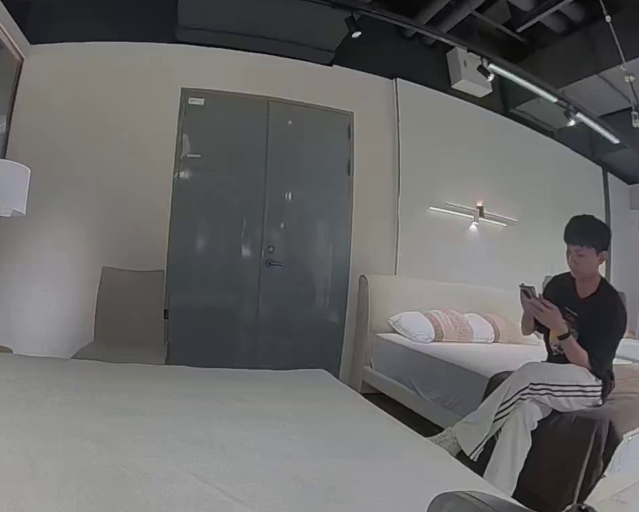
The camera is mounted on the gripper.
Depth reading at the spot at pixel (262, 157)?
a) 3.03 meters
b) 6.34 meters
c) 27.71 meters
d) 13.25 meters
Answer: a) 3.03 meters
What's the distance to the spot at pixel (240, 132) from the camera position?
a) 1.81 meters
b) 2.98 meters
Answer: b) 2.98 meters
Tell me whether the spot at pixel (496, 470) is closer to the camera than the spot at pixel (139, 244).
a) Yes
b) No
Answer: a) Yes
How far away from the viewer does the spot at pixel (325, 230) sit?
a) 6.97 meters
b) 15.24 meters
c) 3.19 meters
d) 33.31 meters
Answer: c) 3.19 meters
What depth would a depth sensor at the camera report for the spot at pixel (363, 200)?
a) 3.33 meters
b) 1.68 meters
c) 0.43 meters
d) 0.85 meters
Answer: a) 3.33 meters
